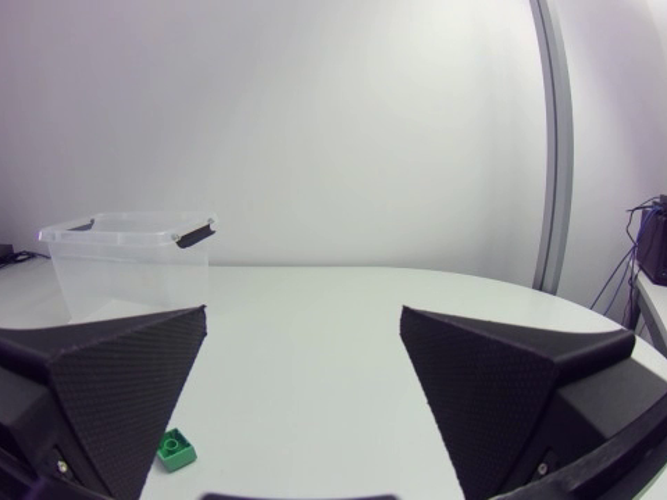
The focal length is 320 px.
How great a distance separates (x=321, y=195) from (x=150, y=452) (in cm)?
74.2

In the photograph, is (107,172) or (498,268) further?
(498,268)

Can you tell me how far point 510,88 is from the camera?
724 millimetres

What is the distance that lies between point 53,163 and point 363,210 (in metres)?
0.969

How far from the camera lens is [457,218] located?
0.816 metres

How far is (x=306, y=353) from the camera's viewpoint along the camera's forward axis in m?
0.424

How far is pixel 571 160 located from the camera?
1.728ft

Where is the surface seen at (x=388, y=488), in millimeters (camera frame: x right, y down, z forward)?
(51, 204, 211)

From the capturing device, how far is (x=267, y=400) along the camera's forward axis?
323 mm

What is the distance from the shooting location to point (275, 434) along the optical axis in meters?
0.274

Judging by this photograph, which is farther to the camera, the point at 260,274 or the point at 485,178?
the point at 485,178

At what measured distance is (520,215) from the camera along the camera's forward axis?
825 millimetres

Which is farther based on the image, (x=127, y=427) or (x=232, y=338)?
(x=232, y=338)

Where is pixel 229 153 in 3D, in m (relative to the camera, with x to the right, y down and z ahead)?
(-0.255, -0.239, 0.729)

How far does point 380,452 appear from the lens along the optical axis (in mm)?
254

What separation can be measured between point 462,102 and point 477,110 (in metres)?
0.051

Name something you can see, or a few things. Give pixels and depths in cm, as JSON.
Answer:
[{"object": "container", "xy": [127, 264], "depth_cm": 36.5}, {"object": "dark green brick", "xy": [177, 447], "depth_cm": 21.5}]

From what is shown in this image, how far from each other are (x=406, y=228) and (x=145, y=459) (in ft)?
2.628
